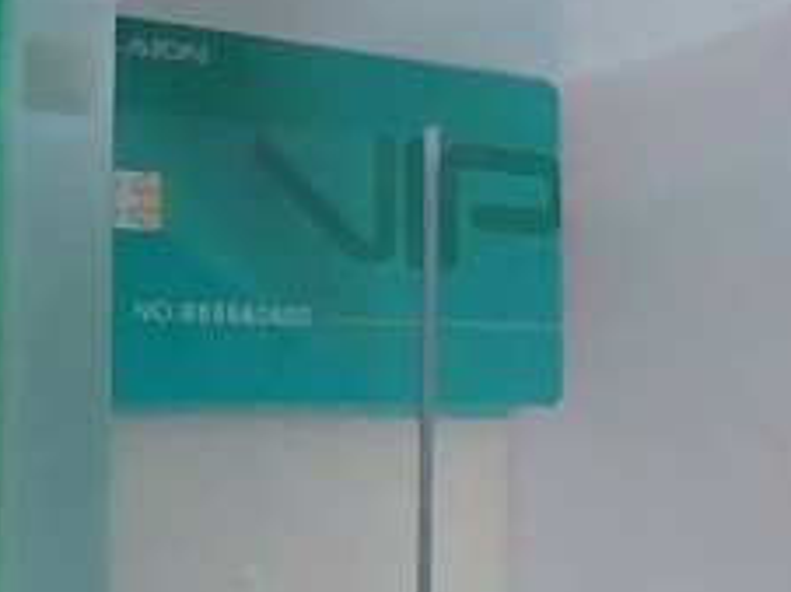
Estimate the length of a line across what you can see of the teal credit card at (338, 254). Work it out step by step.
True size: about 5.4 cm
Edge pixels: (335, 408), (342, 51)
Apparent size = sqrt((342 - 335)^2 + (408 - 51)^2) = 357 px
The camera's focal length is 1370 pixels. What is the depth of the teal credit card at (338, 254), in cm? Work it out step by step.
Depth = focal length * true size / apparent size = 1370 * 5.4 / 357 = 20.7 cm
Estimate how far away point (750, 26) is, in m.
0.195
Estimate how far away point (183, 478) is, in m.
0.208
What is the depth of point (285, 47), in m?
0.203
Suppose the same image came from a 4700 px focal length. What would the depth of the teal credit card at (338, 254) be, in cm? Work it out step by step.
Depth = focal length * true size / apparent size = 4700 * 5.4 / 357 = 71.1 cm
